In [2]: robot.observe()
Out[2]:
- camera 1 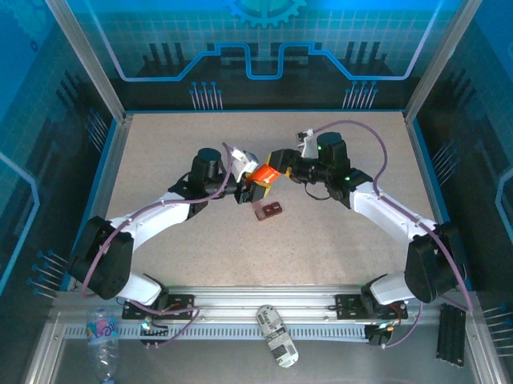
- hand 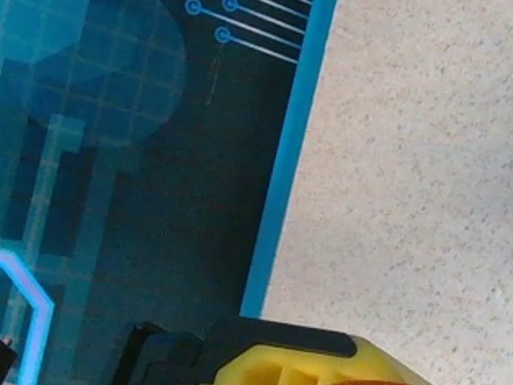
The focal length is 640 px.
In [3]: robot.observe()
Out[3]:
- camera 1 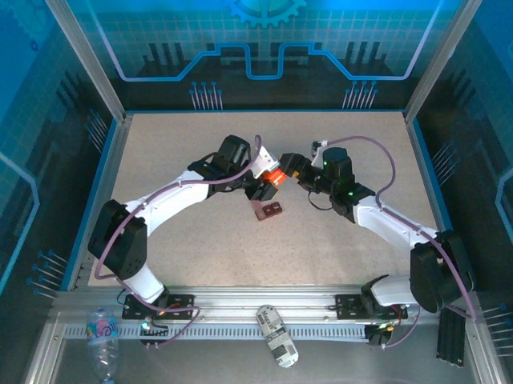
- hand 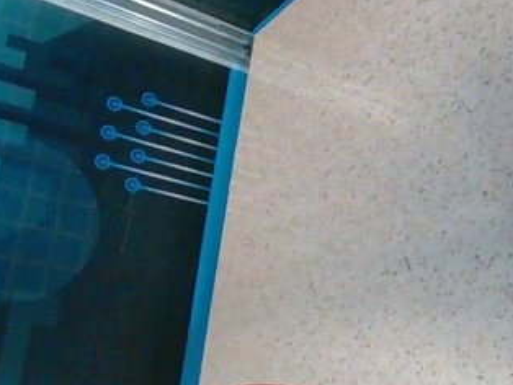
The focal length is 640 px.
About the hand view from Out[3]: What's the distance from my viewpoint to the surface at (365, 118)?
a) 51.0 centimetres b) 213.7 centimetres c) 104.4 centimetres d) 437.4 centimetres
a) 51.0 centimetres
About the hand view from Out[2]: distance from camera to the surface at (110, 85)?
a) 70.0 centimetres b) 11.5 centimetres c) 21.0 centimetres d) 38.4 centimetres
a) 70.0 centimetres
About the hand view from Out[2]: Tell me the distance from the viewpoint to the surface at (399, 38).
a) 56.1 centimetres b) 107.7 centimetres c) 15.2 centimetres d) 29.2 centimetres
a) 56.1 centimetres
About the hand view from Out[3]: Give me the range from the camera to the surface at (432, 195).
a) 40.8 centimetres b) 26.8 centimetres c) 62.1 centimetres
a) 40.8 centimetres
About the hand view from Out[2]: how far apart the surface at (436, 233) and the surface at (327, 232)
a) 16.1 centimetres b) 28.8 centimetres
a) 16.1 centimetres
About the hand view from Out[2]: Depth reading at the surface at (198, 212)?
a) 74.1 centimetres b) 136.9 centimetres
a) 74.1 centimetres
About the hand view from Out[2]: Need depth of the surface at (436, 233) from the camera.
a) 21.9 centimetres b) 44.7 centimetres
b) 44.7 centimetres
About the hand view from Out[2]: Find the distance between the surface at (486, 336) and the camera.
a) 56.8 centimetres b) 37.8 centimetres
b) 37.8 centimetres
